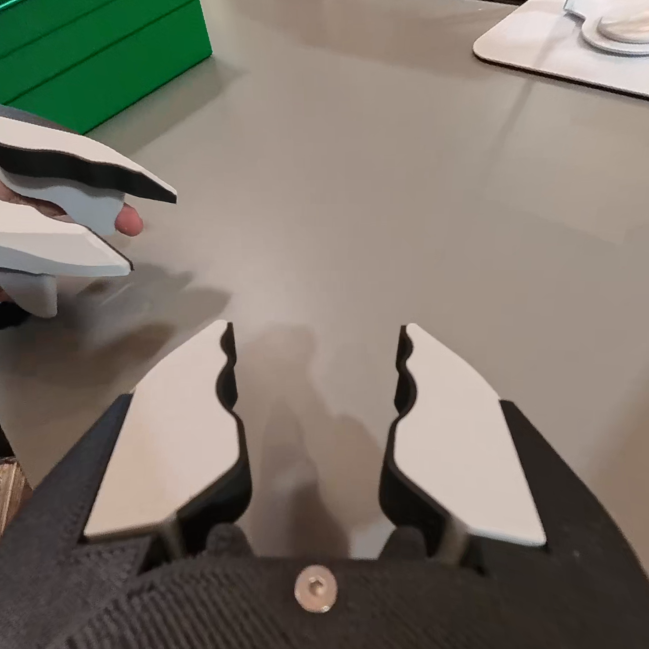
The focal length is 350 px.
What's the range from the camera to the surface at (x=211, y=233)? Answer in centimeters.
roughly 26.6 cm
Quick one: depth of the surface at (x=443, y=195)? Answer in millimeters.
roughly 255 mm
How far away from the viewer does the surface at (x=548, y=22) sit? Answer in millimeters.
roughly 354 mm
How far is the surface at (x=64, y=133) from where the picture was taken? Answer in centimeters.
roughly 19.5 cm
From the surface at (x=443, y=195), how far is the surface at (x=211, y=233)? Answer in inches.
roughly 6.6 in
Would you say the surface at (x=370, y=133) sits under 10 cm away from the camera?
no
